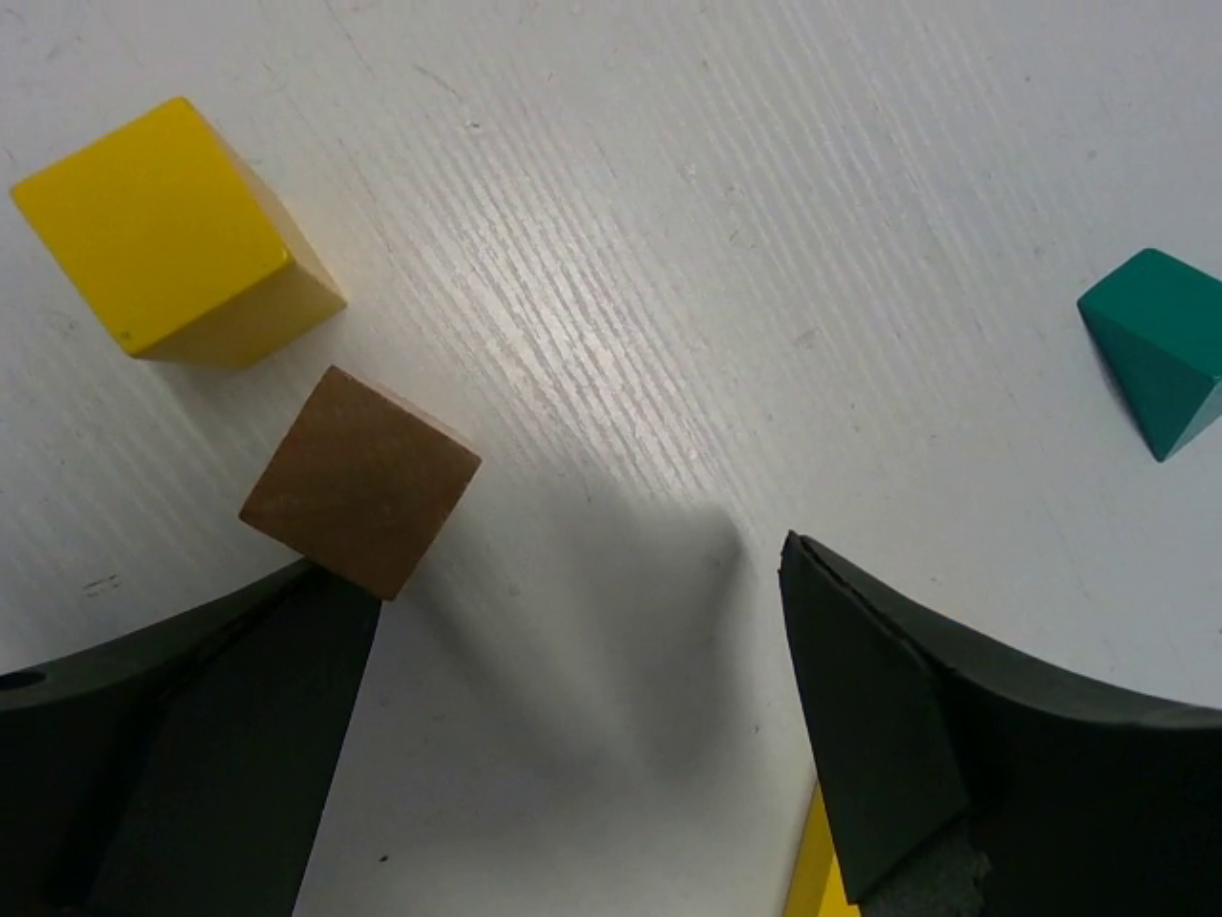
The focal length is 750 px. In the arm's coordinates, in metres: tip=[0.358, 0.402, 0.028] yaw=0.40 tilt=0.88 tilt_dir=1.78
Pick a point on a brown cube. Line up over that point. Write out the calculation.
Brown cube: pixel (359, 482)
Going straight down, the gripper lands at: (571, 546)
Gap right in the picture ≈ -0.038 m
Gap up in the picture ≈ 0.017 m
Picture right, in the arm's axes = (cos(yaw), sin(yaw)) = (cos(0.40), sin(0.40)) = (0.921, 0.389)
Picture up, in the arm's axes = (-sin(yaw), cos(yaw)) = (-0.389, 0.921)
Move = gap right · picture right + gap up · picture up = -0.038 · (0.921, 0.389) + 0.017 · (-0.389, 0.921) = (-0.042, 0.001) m
Goal = tip + move = (0.358, 0.402) + (-0.042, 0.001) = (0.316, 0.403) m
Distance to move = √((-0.042)² + 0.001²) = 0.042 m
Lined up before the move (within 0.02 m)? 0.042 ≥ 0.02, so no
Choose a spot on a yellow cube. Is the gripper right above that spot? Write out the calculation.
Yellow cube: pixel (182, 234)
Going straight down, the gripper lands at: (571, 546)
Gap right in the picture ≈ -0.060 m
Gap up in the picture ≈ 0.048 m
Picture right, in the arm's axes = (cos(yaw), sin(yaw)) = (cos(0.40), sin(0.40)) = (0.921, 0.389)
Picture up, in the arm's axes = (-sin(yaw), cos(yaw)) = (-0.389, 0.921)
Move = gap right · picture right + gap up · picture up = -0.060 · (0.921, 0.389) + 0.048 · (-0.389, 0.921) = (-0.074, 0.021) m
Goal = tip + move = (0.358, 0.402) + (-0.074, 0.021) = (0.284, 0.423) m
Distance to move = √((-0.074)² + 0.021²) = 0.077 m
Lined up (within 0.02 m)? 0.077 ≥ 0.02, so no
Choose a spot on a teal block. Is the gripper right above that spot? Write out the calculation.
Teal block: pixel (1156, 350)
Going straight down, the gripper lands at: (571, 546)
Gap right in the picture ≈ 0.135 m
Gap up in the picture ≈ 0.045 m
Picture right, in the arm's axes = (cos(yaw), sin(yaw)) = (cos(0.40), sin(0.40)) = (0.921, 0.389)
Picture up, in the arm's axes = (-sin(yaw), cos(yaw)) = (-0.389, 0.921)
Move = gap right · picture right + gap up · picture up = 0.135 · (0.921, 0.389) + 0.045 · (-0.389, 0.921) = (0.107, 0.094) m
Goal = tip + move = (0.358, 0.402) + (0.107, 0.094) = (0.465, 0.496) m
Distance to move = √(0.107² + 0.094²) = 0.142 m
Lined up (within 0.02 m)? 0.142 ≥ 0.02, so no
